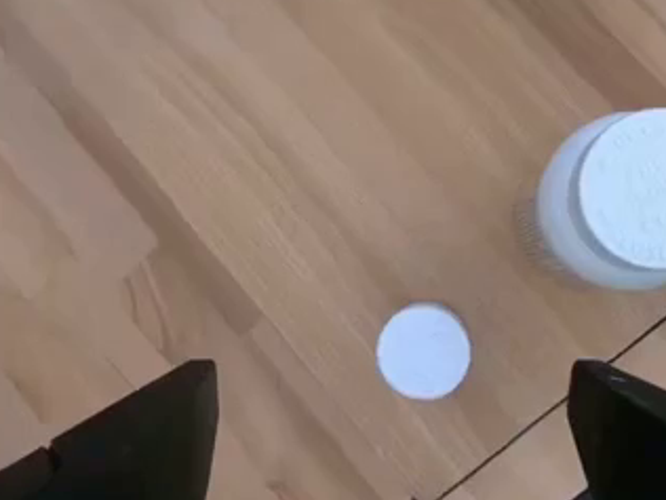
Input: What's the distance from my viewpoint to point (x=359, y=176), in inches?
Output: 14.4 inches.
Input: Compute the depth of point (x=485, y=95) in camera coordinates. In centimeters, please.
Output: 35.4 centimeters.
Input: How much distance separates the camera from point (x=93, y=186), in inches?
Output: 17.4 inches.
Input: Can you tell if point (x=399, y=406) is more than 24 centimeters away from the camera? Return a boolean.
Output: True
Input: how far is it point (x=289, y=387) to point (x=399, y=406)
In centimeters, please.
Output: 8.3 centimeters.
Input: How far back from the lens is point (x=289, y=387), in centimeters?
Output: 41.3 centimeters.
